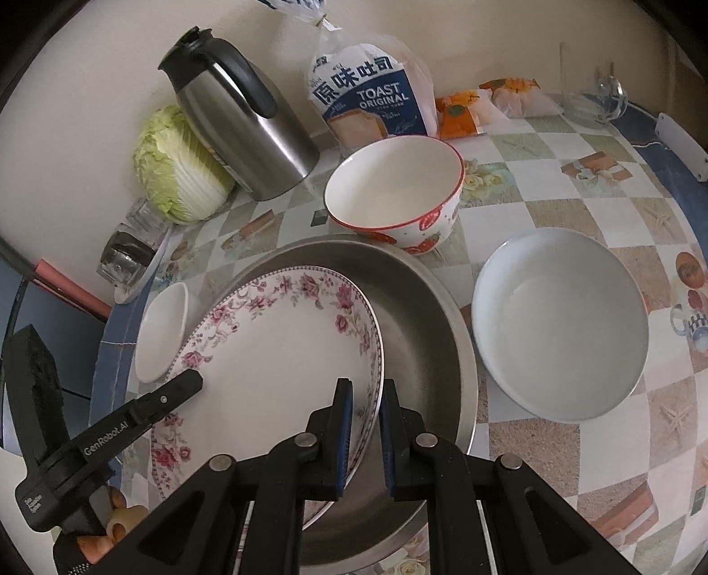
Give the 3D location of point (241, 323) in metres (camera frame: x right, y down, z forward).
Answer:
(-0.090, 0.027, 0.207)

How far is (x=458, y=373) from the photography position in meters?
0.12

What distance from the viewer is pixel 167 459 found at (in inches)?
5.10

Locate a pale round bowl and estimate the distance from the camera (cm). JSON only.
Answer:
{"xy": [559, 325], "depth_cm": 13.8}

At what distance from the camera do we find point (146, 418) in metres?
0.10

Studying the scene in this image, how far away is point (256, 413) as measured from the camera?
161 mm

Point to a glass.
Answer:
[586,82]

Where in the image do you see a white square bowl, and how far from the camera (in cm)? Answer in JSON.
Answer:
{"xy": [161, 332], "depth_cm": 27.6}

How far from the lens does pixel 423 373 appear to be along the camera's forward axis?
14.4 cm

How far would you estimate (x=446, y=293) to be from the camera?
0.14 metres

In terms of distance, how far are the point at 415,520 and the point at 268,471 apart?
77 millimetres

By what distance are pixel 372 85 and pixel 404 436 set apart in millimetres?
305

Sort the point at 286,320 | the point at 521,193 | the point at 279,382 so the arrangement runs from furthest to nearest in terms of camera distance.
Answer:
the point at 521,193
the point at 286,320
the point at 279,382

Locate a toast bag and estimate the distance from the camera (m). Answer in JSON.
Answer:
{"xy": [370, 100], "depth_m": 0.251}

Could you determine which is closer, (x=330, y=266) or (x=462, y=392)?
(x=462, y=392)

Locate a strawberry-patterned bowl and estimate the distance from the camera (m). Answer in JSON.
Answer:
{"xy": [392, 195], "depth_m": 0.255}

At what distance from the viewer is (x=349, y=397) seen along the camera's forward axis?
104mm

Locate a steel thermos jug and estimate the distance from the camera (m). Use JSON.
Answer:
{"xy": [248, 118], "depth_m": 0.277}

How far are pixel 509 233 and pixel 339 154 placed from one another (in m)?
0.26

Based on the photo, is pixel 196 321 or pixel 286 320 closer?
pixel 286 320

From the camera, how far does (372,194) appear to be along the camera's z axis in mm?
252

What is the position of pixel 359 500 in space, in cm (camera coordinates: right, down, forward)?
(0.2, 11.4, 11.7)
